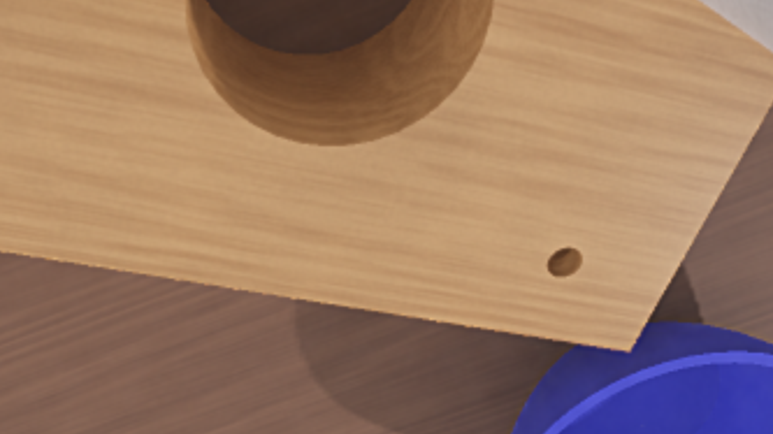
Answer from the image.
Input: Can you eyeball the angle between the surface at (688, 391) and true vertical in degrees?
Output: 90
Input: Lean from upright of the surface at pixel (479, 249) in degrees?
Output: 90
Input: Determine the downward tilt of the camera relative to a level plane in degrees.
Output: 56
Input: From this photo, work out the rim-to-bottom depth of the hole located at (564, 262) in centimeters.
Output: 0.6
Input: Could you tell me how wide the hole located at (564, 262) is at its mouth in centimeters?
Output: 0.7
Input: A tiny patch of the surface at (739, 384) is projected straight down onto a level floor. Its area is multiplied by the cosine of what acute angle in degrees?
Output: 53
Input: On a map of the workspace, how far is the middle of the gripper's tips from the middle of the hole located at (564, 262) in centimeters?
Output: 7.9
